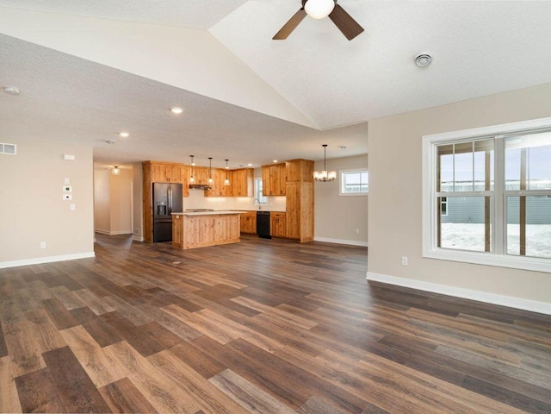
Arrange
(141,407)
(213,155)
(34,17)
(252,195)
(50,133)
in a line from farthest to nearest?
(252,195), (213,155), (50,133), (34,17), (141,407)

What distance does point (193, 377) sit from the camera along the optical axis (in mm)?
2037

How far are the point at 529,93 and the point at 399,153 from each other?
1532 mm

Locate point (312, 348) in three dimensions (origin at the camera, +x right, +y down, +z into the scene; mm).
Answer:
(317, 1226, 2426)

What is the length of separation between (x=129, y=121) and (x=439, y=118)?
15.1 feet

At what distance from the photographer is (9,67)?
8.79 feet

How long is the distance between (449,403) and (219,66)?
3900 millimetres

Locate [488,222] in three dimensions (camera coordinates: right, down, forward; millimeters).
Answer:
(2827, 211, 3717)

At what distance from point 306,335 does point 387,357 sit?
722mm

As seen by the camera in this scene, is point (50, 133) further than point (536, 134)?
Yes

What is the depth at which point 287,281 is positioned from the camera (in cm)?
446

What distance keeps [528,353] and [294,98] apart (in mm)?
3929

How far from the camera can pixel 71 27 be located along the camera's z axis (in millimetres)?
2502

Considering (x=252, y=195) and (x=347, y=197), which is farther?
(x=252, y=195)

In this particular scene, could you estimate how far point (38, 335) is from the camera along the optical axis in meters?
2.69

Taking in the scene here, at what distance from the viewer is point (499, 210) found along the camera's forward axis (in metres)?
3.57

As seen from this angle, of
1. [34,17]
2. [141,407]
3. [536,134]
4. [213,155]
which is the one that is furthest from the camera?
[213,155]

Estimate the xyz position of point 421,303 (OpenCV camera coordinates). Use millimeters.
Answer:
(1815, 1194, 3484)

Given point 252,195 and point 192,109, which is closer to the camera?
point 192,109

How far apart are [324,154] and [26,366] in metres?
7.09

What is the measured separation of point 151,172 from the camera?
8727 millimetres

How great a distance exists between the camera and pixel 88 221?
6.55 m

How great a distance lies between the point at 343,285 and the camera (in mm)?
4254
